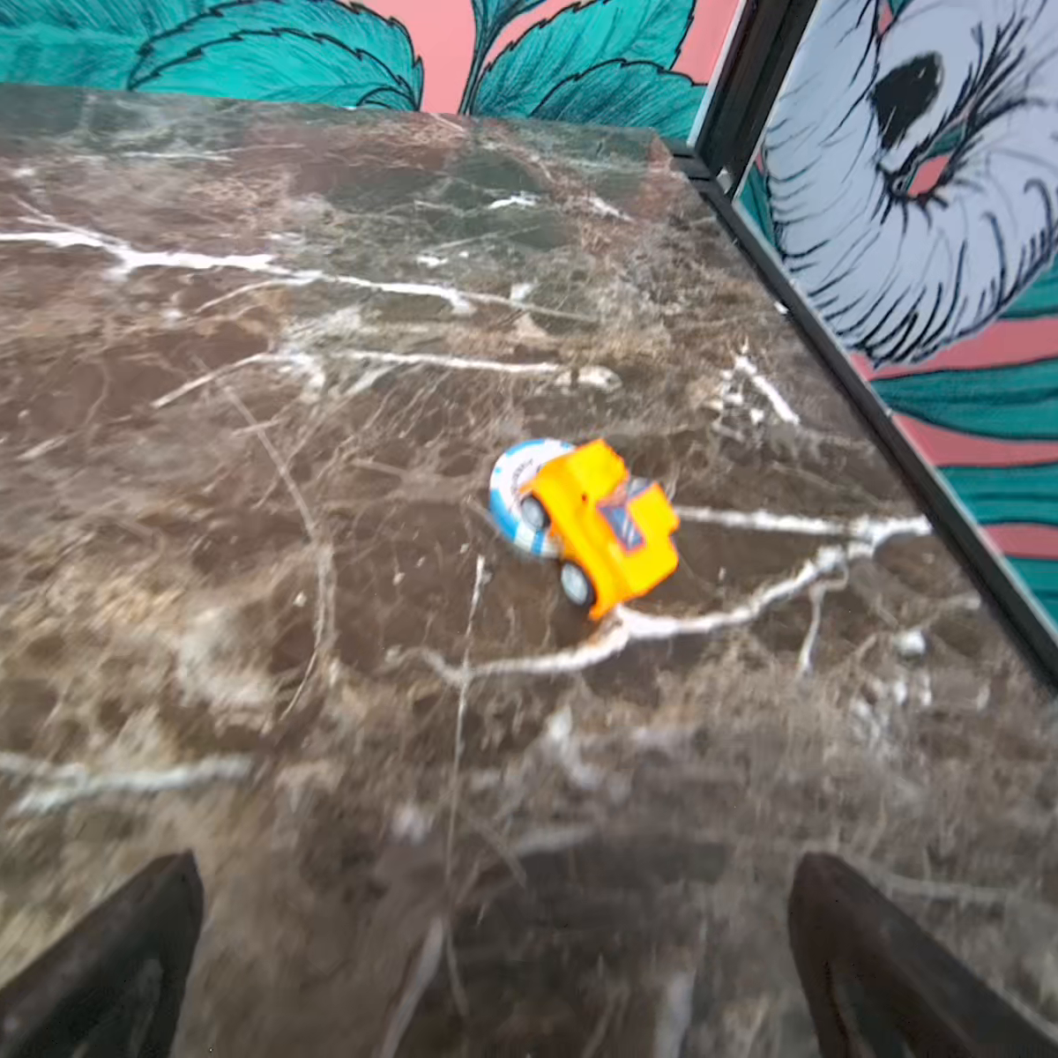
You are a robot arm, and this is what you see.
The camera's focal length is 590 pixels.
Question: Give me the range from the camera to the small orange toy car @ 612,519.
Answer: approximately 16.0 cm

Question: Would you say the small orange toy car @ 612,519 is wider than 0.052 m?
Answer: nope

